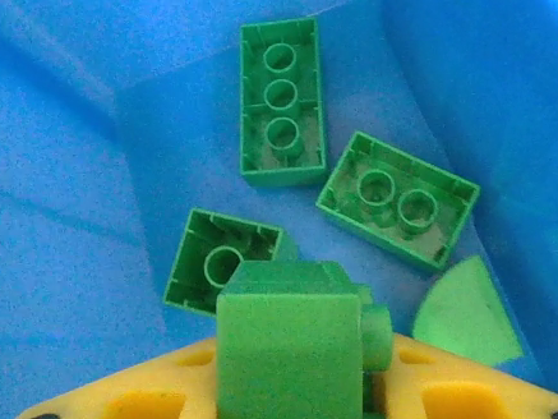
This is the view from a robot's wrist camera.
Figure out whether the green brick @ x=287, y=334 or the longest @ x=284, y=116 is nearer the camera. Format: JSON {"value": "green brick"}
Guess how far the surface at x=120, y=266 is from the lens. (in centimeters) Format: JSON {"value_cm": 18.0}
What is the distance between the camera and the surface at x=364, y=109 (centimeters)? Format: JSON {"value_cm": 20.6}
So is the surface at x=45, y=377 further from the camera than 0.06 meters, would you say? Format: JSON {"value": true}
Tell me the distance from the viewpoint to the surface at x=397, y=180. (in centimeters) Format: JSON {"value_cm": 18.3}
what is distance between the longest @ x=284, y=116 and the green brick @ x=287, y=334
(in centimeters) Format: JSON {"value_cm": 13.6}
